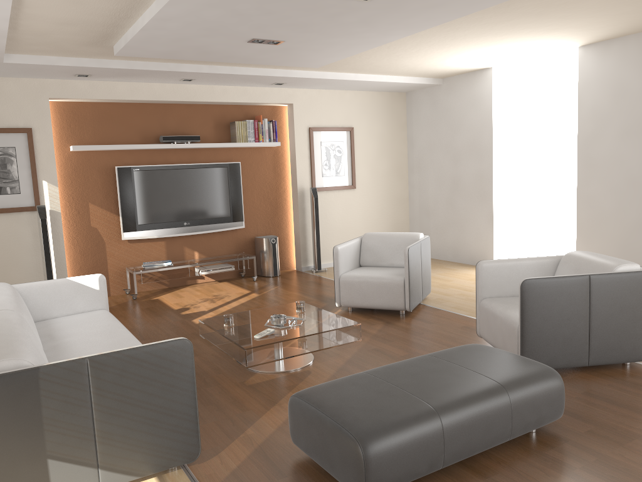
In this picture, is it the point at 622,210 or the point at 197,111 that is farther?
the point at 197,111

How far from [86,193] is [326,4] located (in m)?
4.06

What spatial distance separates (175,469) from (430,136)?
649 cm

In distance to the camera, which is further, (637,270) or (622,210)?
(622,210)

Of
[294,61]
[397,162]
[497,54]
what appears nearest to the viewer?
[294,61]

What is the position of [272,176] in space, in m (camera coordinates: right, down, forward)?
(-0.68, -0.90, 7.74)

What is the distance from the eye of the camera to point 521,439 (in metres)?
2.83

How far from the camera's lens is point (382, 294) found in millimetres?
5245

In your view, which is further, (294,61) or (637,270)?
(294,61)

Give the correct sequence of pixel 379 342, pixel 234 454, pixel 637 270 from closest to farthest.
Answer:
1. pixel 234 454
2. pixel 637 270
3. pixel 379 342

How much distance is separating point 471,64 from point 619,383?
4.54 metres

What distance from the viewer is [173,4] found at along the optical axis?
3615 mm

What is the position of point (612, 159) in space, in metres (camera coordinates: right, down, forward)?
(3.06, -0.86, 5.83)

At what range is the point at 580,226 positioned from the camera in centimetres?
622

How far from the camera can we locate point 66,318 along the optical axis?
4.22 metres

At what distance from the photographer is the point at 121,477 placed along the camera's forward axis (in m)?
2.49

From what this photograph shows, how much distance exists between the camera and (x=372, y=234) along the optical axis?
5944mm

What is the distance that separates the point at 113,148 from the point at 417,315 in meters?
3.95

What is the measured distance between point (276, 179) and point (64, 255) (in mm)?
2923

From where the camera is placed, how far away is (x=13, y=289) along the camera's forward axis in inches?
154

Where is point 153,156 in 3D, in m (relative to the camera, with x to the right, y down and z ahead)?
(-2.07, -1.05, 6.89)

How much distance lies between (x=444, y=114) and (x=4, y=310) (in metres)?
6.28

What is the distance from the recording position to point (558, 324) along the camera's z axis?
3570mm
